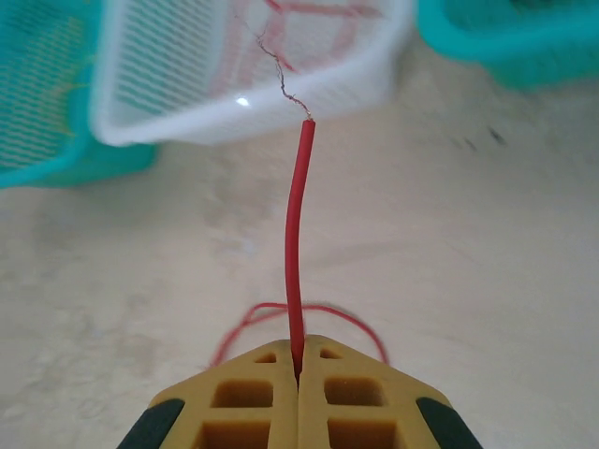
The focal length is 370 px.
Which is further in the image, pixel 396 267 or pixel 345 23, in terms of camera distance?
pixel 345 23

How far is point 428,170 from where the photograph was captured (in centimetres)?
27.0

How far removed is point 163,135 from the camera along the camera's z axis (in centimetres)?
26.7

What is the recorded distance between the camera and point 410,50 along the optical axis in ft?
0.973

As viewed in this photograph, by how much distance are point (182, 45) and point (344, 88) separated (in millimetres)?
221

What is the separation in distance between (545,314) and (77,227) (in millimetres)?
507

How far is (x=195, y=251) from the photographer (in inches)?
14.43

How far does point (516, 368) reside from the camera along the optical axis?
22.0 cm

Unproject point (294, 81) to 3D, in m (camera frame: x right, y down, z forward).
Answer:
(-0.002, -0.081, 0.212)

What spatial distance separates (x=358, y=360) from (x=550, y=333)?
19.6cm

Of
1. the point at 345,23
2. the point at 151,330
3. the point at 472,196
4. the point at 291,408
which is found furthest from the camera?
the point at 151,330

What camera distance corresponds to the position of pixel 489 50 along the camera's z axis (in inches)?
6.40

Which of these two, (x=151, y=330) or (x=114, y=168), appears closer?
(x=151, y=330)

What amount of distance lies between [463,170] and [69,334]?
46.1 cm

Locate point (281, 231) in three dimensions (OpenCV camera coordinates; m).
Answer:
(-0.014, 0.008, 0.321)

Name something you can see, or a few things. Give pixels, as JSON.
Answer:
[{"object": "loose red cable", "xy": [295, 243]}]

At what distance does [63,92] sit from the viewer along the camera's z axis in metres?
0.533

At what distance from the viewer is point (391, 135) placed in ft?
0.950
